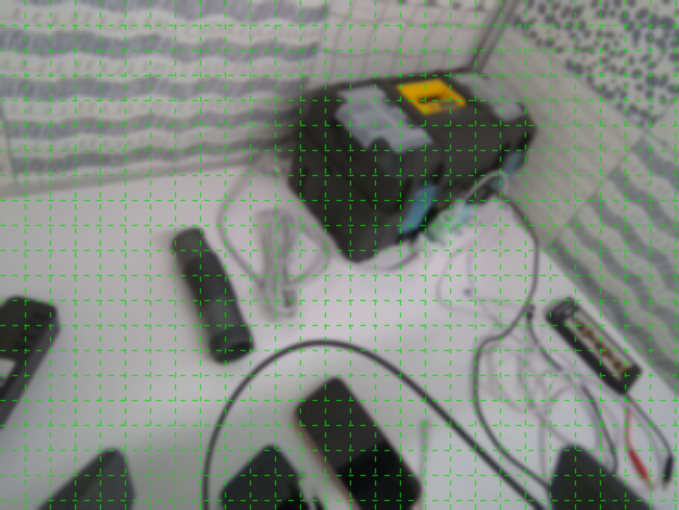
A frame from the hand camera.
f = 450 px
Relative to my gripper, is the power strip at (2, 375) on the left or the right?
Left.
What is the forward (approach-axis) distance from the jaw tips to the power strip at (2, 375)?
239 mm.
